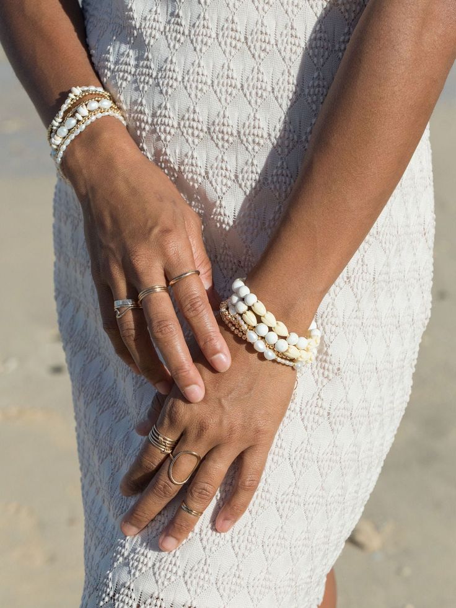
Find the distance between the oval gold ring at x=174, y=460 and the camera.
[a] 0.388 m
[b] 1.018 m
[c] 0.628 m
c
width of the oval gold ring at x=174, y=460? I need it in m.
0.018 m
Estimate the physical length of the stacked bracelet at x=267, y=329 from the picture.
[a] 0.063 m
[b] 0.117 m
a
How far are the stacked bracelet at x=267, y=329 and the oval gold ring at x=174, y=460 from each other?
[a] 0.098 m
[b] 0.190 m
[c] 0.368 m
[d] 0.050 m
a
